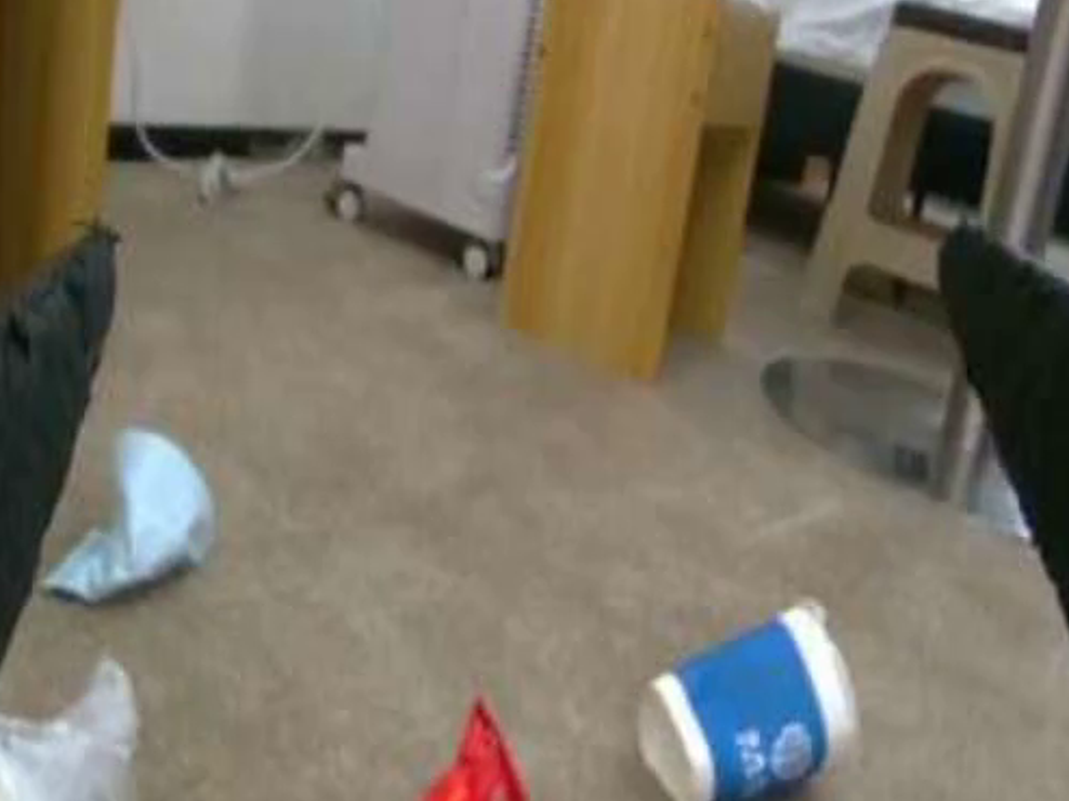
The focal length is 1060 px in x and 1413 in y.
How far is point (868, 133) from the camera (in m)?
2.08
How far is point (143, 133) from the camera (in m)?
1.83
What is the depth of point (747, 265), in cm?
234.3
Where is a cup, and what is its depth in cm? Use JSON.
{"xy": [749, 713], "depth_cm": 64.5}
